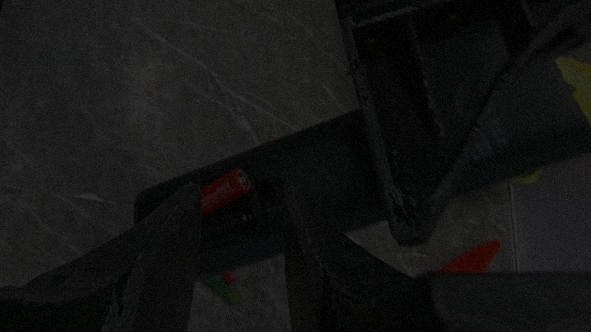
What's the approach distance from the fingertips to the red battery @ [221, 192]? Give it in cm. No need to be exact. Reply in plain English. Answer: Still 2 cm.
